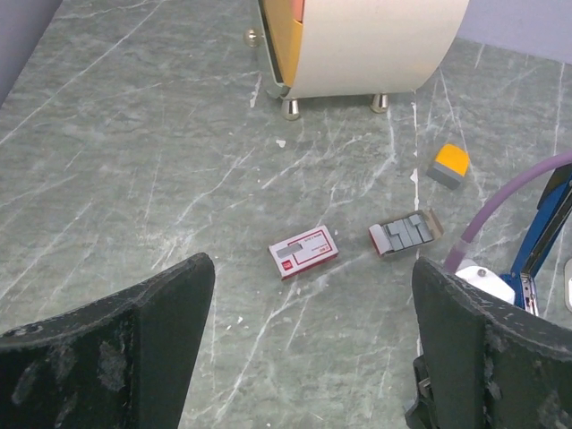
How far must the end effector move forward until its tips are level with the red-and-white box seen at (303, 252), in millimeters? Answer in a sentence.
Measured along the approach axis, the fingertips are short of the red-and-white box seen at (303, 252) by 155 millimeters.
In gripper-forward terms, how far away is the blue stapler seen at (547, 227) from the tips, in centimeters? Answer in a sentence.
The approach depth from the fingertips to the blue stapler seen at (547, 227) is about 17.4 centimeters.
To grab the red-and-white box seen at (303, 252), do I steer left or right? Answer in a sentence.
Relative to my fingers, the red-and-white box seen at (303, 252) is on my left.
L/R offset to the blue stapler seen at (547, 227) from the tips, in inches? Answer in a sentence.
The side-to-side move that centers the gripper on the blue stapler seen at (547, 227) is 9.5 inches right.
